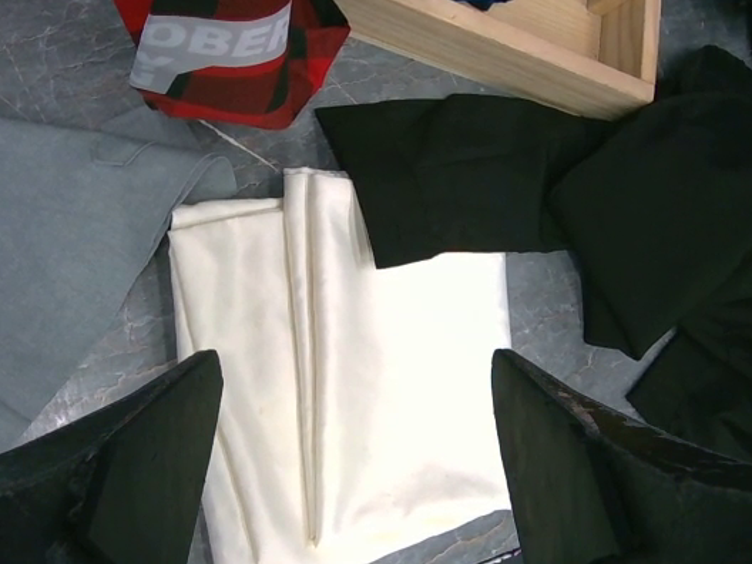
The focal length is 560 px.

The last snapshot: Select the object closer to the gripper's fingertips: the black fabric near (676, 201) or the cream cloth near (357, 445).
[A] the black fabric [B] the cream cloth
B
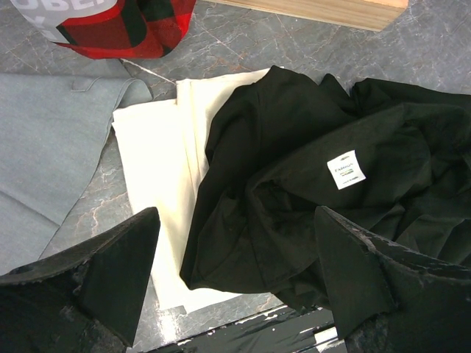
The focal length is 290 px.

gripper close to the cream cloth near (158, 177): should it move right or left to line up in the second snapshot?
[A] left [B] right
A
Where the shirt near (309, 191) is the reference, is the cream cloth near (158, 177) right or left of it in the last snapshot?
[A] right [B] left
B
